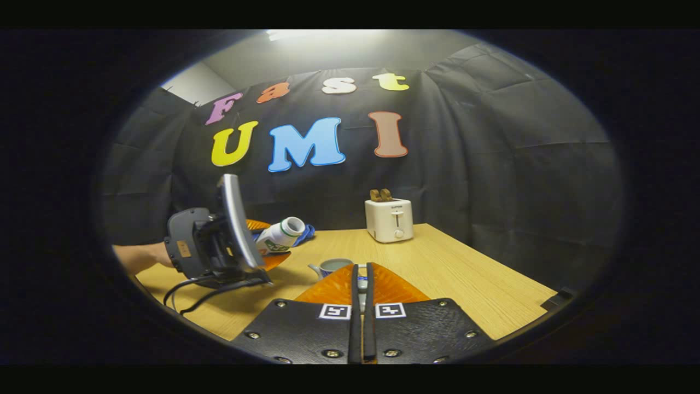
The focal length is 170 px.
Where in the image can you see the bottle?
[280, 237]

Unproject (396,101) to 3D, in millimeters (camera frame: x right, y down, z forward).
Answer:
(236, -635, 637)

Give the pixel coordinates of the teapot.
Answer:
(332,267)

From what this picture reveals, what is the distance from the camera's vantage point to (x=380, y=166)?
0.699m

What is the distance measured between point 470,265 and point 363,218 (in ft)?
1.714

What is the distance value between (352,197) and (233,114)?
0.972 meters

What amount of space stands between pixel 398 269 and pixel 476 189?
0.539 metres

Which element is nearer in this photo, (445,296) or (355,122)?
(445,296)

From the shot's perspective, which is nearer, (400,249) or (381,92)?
(400,249)

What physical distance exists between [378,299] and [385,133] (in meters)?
0.760

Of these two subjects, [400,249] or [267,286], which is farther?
[400,249]

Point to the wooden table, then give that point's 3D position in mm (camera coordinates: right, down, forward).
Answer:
(464, 284), at (217, 161, 219)

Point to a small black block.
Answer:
[557,298]

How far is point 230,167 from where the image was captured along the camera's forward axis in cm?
68.7

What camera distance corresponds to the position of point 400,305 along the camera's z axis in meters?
0.066

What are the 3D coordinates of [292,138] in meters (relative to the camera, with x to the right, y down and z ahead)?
(-0.273, -0.384, 0.672)

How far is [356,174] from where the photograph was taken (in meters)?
0.704

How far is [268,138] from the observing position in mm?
673

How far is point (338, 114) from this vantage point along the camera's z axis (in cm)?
65.6

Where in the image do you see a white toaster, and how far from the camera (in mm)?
(390, 218), 516 mm

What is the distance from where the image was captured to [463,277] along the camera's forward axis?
0.244 metres

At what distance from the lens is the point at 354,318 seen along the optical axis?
0.064 meters
